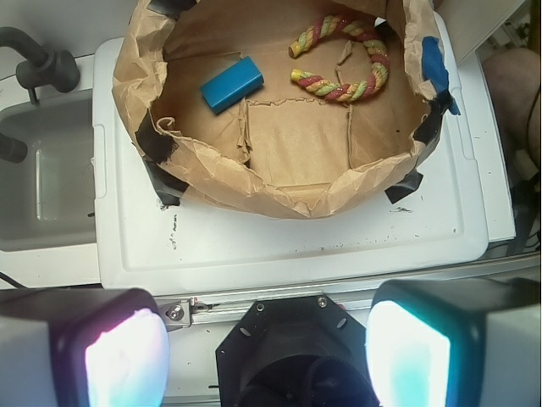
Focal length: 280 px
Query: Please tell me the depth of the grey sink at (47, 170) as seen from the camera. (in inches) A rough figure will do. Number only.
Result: 13
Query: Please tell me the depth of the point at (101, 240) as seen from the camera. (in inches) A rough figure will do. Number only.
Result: 11
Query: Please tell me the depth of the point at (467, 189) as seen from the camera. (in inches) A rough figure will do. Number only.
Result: 11
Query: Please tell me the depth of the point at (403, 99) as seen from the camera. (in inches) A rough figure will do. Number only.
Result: 11
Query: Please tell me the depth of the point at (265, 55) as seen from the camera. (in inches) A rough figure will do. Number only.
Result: 12
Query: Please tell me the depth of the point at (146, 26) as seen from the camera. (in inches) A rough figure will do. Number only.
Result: 8
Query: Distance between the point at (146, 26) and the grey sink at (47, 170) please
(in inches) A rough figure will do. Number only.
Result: 10
